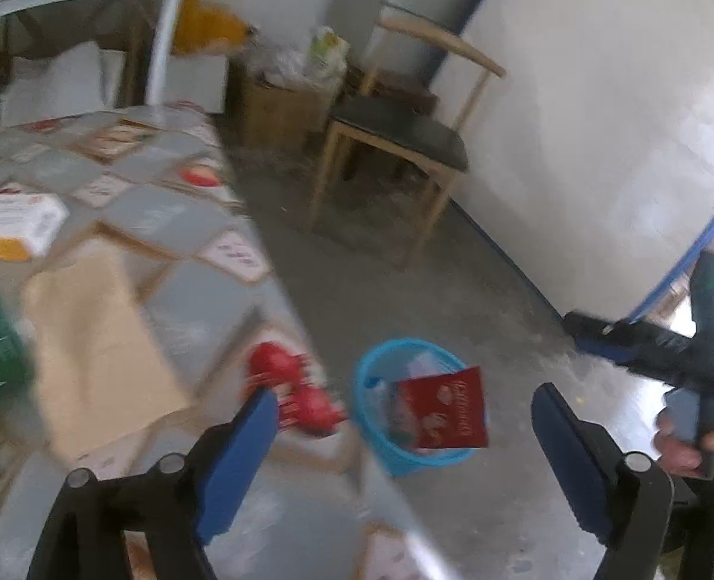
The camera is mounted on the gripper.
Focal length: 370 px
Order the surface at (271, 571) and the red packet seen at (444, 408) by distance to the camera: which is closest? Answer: The surface at (271, 571)
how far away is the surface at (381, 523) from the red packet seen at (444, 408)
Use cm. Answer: Roughly 41.6 cm
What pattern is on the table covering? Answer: It has a grey diamond tile pattern with smaller light diamonds and red fruit-like pictures.
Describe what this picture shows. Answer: Two dark gripper fingers reach in beside a table with a patterned cover, with a red packet at a blue bin on the grey floor, a wooden chair behind, and a hand holding a dark device at the right.
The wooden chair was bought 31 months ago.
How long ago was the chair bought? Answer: The chair was bought 31 months ago.
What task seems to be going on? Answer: Putting rubbish in a bin
